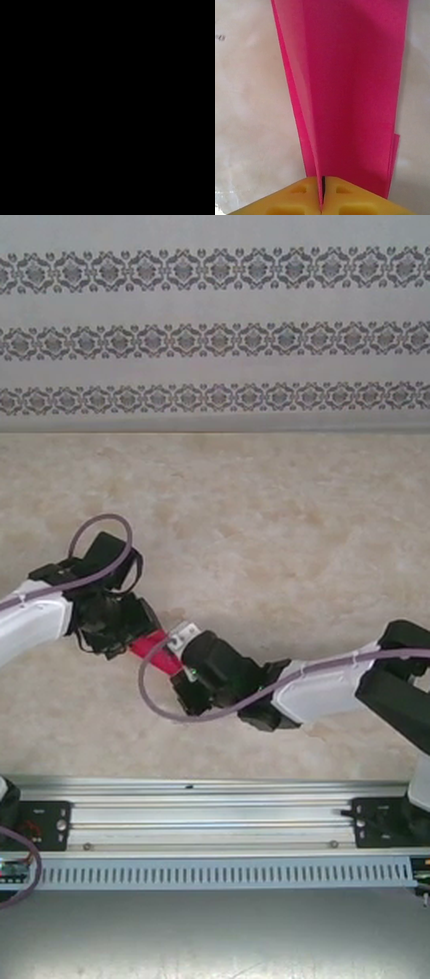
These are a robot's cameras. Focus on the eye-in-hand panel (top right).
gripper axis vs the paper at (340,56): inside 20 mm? No
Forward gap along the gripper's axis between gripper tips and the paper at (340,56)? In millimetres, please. 40 mm
